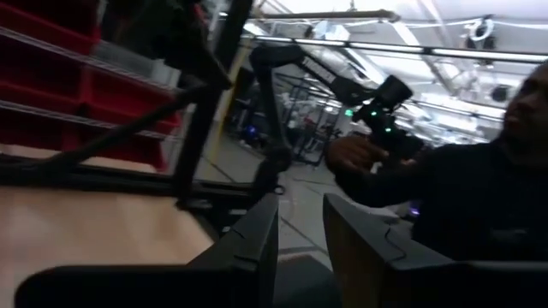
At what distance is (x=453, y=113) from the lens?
433.0 centimetres

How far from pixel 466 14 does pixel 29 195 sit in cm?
398.4

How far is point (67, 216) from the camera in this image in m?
0.359

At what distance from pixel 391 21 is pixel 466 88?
1796 millimetres

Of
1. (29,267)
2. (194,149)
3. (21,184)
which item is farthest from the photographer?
(194,149)

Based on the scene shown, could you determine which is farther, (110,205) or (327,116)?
(327,116)

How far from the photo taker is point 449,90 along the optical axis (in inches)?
170.40

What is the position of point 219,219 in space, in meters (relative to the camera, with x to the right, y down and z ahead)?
(-0.134, 0.150, 0.659)

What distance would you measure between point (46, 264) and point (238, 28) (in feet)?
1.412

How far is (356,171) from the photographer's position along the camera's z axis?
70.6 centimetres

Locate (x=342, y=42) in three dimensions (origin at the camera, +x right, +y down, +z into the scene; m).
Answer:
(1.026, -1.766, 4.266)

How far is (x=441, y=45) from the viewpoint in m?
3.627

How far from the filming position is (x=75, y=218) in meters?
0.362

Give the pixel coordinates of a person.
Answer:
(479,188)

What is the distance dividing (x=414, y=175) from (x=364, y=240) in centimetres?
74.9

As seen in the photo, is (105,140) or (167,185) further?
(167,185)

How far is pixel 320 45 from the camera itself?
14.485 feet

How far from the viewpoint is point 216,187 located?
0.690m
